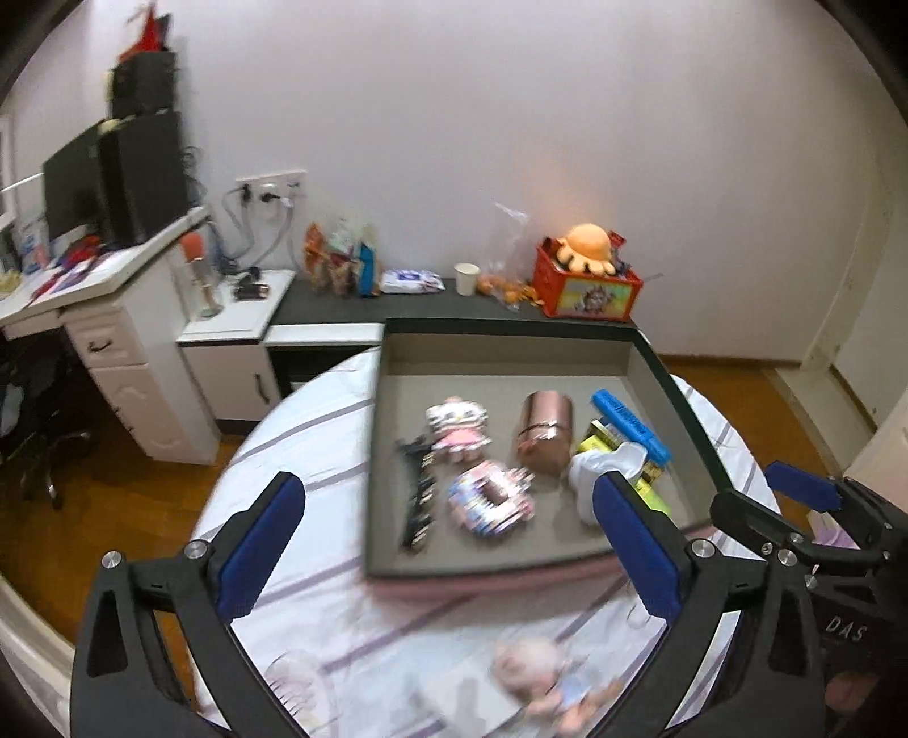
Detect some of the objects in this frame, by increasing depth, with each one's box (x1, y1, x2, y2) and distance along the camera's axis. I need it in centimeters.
copper metal cylinder: [516, 390, 573, 476], 25.4 cm
black hair clip: [398, 436, 436, 553], 26.9 cm
pink Hello Kitty figurine: [426, 396, 490, 463], 27.7 cm
large gray box: [365, 319, 730, 588], 36.2 cm
orange octopus plush: [556, 223, 616, 276], 96.8 cm
red toy box: [532, 238, 643, 321], 101.9 cm
white paper cup: [455, 262, 480, 296], 107.2 cm

